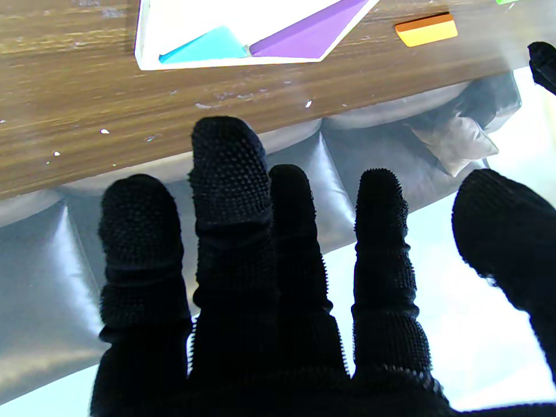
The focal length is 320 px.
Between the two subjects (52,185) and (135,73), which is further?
(52,185)

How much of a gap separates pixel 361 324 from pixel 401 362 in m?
0.018

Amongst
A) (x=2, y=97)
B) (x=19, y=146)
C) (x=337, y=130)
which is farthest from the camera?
(x=337, y=130)

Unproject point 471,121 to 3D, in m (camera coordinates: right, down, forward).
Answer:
(0.428, -0.193, 0.691)

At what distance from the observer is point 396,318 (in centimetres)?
11.0

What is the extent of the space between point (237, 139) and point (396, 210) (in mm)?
77

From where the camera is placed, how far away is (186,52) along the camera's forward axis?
0.211m

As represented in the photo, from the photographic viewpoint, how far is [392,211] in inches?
4.68

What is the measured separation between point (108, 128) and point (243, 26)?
0.566 ft

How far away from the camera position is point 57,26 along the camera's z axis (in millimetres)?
170

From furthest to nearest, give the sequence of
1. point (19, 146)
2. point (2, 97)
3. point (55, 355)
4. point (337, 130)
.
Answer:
point (337, 130) → point (55, 355) → point (19, 146) → point (2, 97)

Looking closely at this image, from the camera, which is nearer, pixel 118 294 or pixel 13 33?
pixel 118 294

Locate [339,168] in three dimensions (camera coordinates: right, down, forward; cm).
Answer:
(11.8, -7.6, 60.2)

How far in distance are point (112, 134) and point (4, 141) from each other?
0.279ft

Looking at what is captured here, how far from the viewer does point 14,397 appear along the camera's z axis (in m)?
0.351

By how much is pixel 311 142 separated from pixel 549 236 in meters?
0.541

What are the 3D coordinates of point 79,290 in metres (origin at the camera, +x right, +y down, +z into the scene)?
(-0.244, 0.101, 0.393)

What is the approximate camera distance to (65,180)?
0.392 meters

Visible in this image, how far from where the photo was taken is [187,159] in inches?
18.22

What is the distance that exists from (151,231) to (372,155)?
0.622m

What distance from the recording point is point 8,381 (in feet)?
1.156

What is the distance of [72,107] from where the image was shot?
0.804ft

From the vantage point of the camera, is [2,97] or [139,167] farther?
[139,167]
